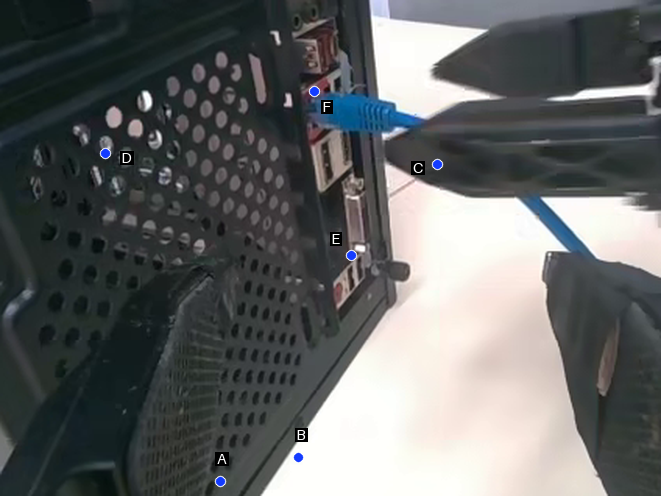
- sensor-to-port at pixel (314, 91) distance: 8.7 inches.
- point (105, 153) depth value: 5.7 inches.
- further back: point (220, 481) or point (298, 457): Point (298, 457).
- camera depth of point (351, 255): 10.9 inches.
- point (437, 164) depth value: 7.5 inches.
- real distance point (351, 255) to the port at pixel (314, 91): 3.2 inches.
